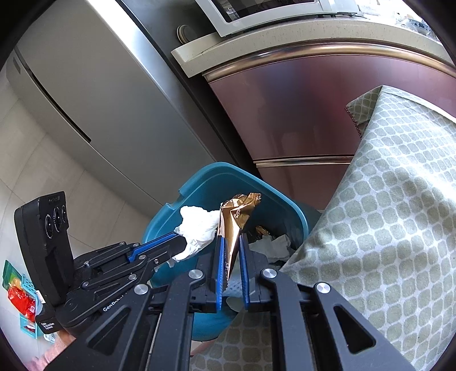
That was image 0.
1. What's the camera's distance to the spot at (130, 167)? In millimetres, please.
631 millimeters
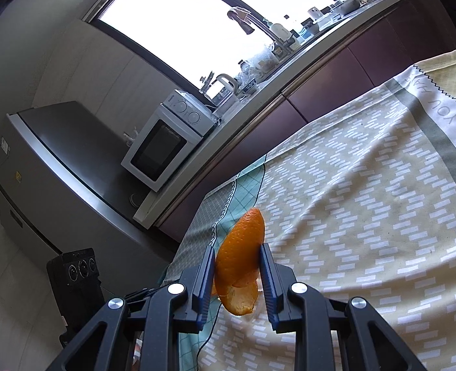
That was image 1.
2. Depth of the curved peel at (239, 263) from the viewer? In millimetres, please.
114 millimeters
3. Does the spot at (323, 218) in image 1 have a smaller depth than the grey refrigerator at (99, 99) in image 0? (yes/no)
yes
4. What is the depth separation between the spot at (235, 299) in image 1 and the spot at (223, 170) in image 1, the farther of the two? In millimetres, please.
600 millimeters
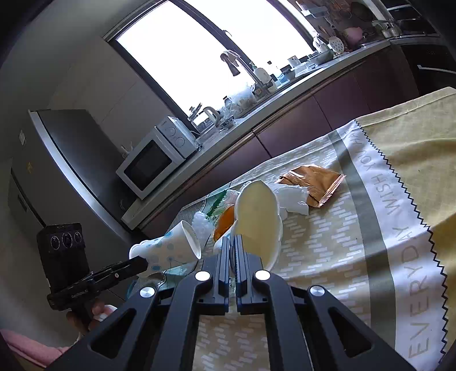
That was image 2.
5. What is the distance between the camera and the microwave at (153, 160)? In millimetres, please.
903 millimeters
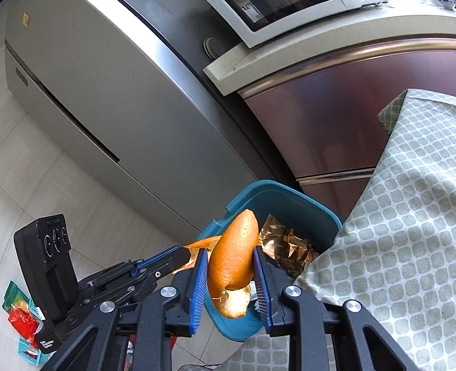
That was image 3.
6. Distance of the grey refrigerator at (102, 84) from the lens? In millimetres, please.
422 millimeters
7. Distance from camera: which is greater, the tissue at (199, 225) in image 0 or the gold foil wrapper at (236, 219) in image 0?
the tissue
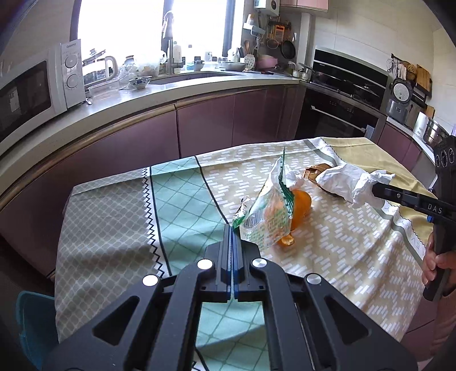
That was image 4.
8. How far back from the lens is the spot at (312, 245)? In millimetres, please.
199 millimeters
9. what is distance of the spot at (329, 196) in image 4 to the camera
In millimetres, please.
268 millimeters
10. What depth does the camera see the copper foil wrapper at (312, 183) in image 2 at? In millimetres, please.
235 millimeters
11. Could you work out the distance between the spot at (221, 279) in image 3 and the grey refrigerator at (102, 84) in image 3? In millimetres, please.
565 millimeters
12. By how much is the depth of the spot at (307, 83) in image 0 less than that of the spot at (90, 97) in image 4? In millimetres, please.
164 millimeters
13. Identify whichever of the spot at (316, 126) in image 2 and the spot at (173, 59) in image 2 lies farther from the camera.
the spot at (173, 59) in image 2
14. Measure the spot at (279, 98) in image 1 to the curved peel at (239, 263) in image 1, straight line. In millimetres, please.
625 millimeters
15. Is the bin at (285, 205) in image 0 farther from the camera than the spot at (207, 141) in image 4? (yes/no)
no
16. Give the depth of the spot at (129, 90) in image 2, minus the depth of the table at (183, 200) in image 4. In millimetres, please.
817 millimeters
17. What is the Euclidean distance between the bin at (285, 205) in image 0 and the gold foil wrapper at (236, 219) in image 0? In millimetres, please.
71 millimeters
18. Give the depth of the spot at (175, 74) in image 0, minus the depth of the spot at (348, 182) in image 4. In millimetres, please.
133 millimeters
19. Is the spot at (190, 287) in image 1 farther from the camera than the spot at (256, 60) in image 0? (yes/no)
no
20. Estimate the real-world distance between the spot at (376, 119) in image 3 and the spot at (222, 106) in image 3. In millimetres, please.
374 millimeters
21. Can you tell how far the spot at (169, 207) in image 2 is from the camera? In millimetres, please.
785 millimeters
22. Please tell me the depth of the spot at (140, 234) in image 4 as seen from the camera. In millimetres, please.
191 millimeters
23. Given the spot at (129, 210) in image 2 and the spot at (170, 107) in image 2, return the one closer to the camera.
the spot at (129, 210) in image 2
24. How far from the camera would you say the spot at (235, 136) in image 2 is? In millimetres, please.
708 millimeters
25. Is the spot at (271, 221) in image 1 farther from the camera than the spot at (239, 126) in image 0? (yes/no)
no
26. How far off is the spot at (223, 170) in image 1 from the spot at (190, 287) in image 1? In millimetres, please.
642 millimeters
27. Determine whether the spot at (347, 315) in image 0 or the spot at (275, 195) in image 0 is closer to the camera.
the spot at (347, 315) in image 0
